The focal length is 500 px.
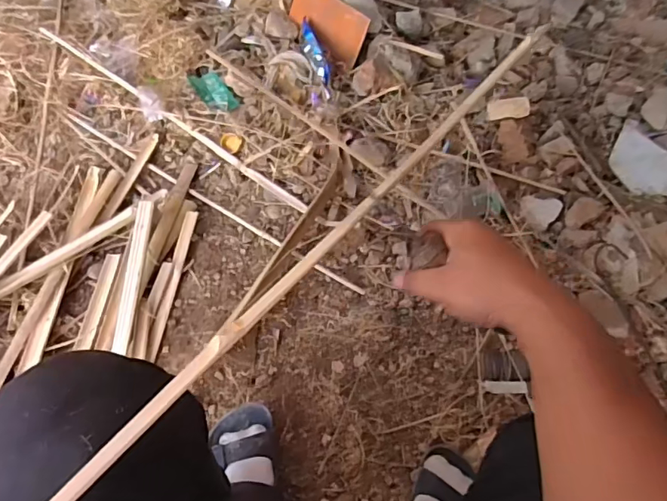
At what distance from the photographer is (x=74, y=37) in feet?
3.485

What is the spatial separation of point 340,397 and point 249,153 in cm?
49.4

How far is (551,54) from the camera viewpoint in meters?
1.108

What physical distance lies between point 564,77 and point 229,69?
71.2 centimetres

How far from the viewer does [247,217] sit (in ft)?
3.128

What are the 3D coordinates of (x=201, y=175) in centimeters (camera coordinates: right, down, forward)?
(-25.9, -14.7, 98.0)

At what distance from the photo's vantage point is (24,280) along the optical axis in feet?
2.843

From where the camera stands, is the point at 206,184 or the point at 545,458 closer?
the point at 545,458

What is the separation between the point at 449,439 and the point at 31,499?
577 millimetres

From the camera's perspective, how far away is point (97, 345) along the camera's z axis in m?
0.803

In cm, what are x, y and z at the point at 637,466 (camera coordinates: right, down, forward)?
(17.0, 12.1, 28.0)

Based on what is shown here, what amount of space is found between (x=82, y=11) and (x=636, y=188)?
1223 millimetres

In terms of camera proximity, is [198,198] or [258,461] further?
[198,198]

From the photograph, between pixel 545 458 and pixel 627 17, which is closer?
pixel 545 458

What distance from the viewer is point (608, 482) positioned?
28.5cm

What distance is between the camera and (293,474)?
743 millimetres

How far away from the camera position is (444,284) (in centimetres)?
40.3

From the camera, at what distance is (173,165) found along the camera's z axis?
98.7 cm

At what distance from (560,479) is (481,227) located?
0.626ft

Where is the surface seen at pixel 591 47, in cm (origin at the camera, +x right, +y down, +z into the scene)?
(58.8, -46.2, 114.3)

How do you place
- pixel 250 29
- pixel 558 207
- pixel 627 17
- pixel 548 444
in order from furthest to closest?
1. pixel 627 17
2. pixel 250 29
3. pixel 558 207
4. pixel 548 444

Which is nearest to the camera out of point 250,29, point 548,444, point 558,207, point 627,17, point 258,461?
point 548,444

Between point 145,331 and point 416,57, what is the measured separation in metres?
0.745
